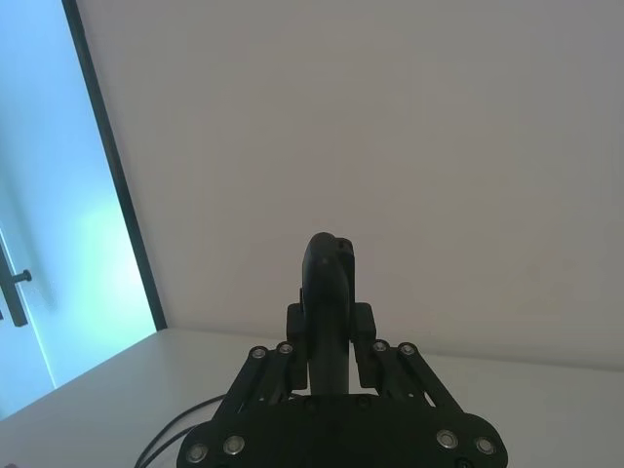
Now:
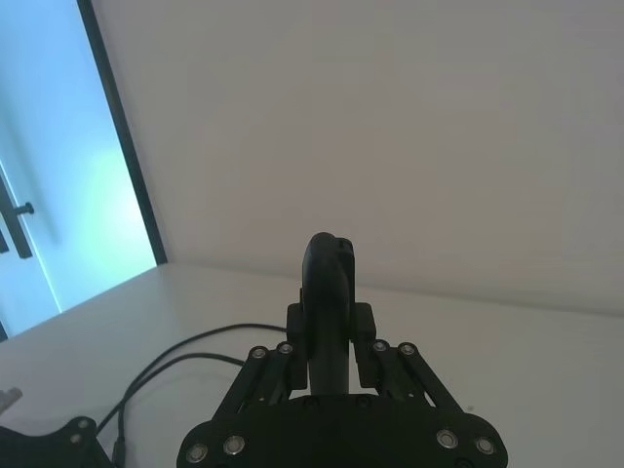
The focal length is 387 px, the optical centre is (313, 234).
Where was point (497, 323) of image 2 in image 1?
[482, 379]
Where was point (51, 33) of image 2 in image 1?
[60, 116]
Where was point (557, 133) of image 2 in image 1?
[517, 207]
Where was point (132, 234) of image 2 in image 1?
[130, 299]
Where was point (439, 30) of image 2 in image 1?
[410, 123]
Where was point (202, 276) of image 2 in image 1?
[202, 341]
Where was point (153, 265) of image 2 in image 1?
[153, 332]
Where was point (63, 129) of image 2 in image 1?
[66, 200]
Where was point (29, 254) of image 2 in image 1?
[25, 322]
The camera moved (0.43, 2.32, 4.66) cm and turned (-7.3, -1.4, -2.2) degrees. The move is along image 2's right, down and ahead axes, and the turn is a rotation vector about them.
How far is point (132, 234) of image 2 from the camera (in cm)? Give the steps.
Match in image 1: (130, 299)
Lens distortion: small
With the camera's turn undone = (130, 299) rotated by (7.3, 1.4, 2.2) degrees = (142, 242)
Disparity in x = 142 - 132 = 10 px
Pixels from centre = 142 - 313 = -171 px
Depth = (focal length * move right - pixels from centre * move ahead) / disparity = (387 * 0.43 - (-171) * 4.66) / 10 = (166.41 - (-796.86)) / 10 = 963.27 / 10 = 96.3 cm
